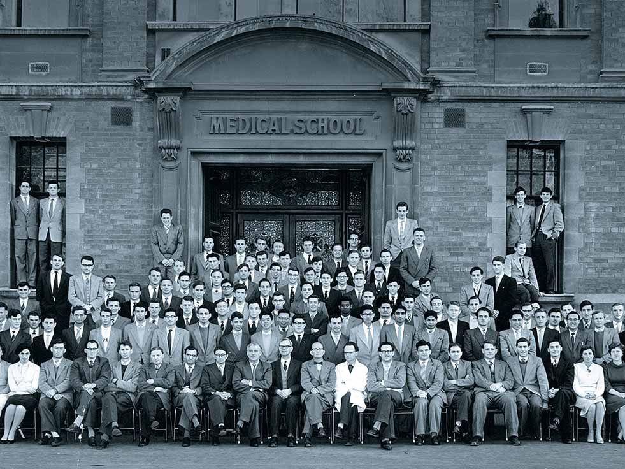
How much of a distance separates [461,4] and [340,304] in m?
5.92

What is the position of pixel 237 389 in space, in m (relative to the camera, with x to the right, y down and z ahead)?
(-1.00, 2.07, 12.74)

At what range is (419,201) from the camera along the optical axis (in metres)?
16.5

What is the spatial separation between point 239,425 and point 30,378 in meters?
2.97

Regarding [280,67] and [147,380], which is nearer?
[147,380]

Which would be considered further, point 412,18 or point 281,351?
point 412,18

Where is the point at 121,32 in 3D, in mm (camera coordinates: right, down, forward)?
(-3304, -3497, 16495)

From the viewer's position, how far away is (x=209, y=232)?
17198mm

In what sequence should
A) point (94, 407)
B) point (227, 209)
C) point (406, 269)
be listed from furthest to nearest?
point (227, 209) > point (406, 269) > point (94, 407)

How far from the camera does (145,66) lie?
16504mm

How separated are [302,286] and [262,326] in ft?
3.37

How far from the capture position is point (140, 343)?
13.5m

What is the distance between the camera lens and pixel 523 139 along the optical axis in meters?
16.5

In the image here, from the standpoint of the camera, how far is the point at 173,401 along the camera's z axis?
12.7 metres

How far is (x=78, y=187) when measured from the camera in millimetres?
16479

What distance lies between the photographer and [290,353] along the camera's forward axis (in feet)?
42.5

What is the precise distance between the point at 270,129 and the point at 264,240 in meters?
1.94

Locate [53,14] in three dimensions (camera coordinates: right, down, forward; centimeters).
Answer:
(-457, -389, 1684)

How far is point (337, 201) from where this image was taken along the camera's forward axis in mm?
17874

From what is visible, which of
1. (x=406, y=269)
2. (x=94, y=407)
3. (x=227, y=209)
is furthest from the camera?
(x=227, y=209)

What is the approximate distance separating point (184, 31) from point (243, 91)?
4.92 feet

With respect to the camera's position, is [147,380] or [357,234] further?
[357,234]

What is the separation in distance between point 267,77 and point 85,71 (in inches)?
125
